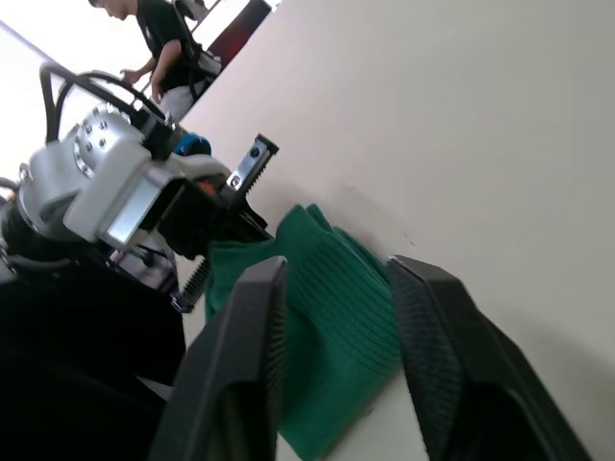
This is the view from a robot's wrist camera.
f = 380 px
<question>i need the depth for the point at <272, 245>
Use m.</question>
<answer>0.217 m</answer>
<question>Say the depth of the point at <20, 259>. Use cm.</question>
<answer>29.1 cm</answer>
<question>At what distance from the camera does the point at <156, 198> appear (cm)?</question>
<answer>19.3 cm</answer>
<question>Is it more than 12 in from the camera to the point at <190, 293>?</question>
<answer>no</answer>
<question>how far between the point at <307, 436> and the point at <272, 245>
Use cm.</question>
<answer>9.9 cm</answer>
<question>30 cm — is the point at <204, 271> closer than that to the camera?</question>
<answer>yes</answer>
